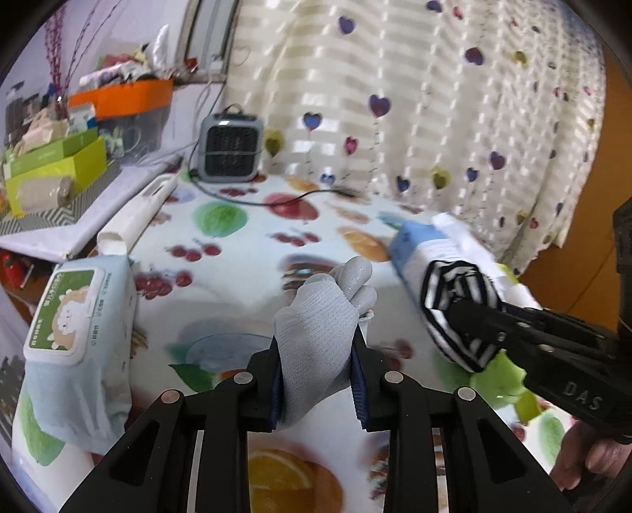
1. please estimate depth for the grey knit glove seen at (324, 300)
~10.3 cm.
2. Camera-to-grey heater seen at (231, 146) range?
~37.4 cm.
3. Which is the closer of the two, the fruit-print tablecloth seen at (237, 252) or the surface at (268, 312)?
The surface at (268, 312).
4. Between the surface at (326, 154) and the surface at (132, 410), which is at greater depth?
The surface at (326, 154).
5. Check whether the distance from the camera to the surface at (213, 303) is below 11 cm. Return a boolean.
False
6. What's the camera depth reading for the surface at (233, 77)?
~38.3 cm.
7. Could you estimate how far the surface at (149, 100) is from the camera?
~36.0 cm.
